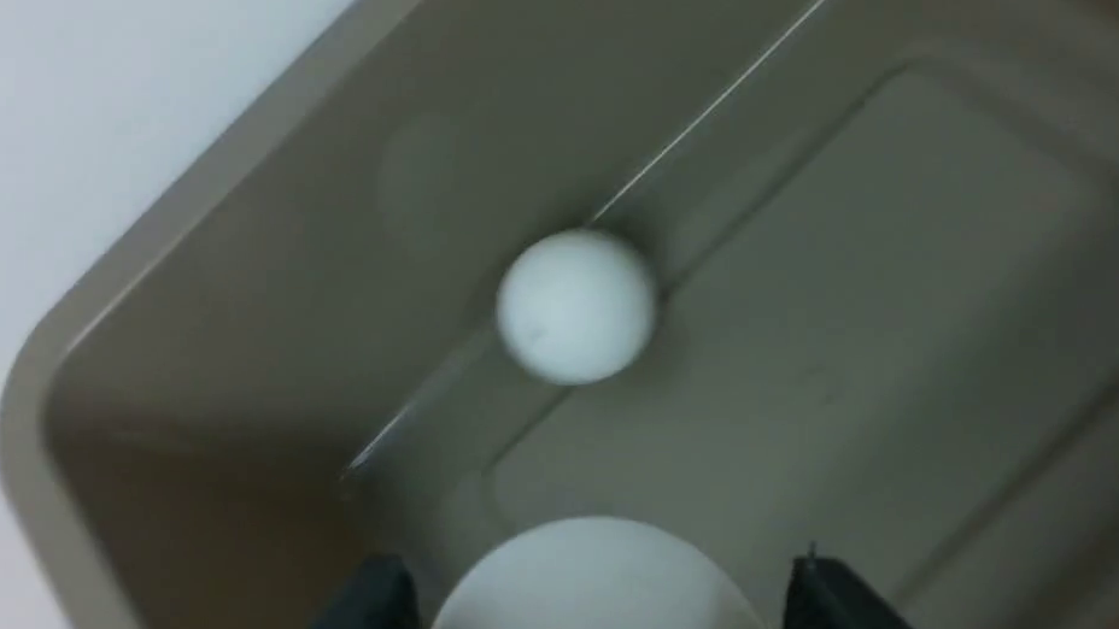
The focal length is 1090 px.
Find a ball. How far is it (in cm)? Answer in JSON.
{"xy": [578, 288], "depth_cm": 27.4}
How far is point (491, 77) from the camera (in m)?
0.27
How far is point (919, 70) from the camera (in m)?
0.30
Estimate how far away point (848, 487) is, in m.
0.27
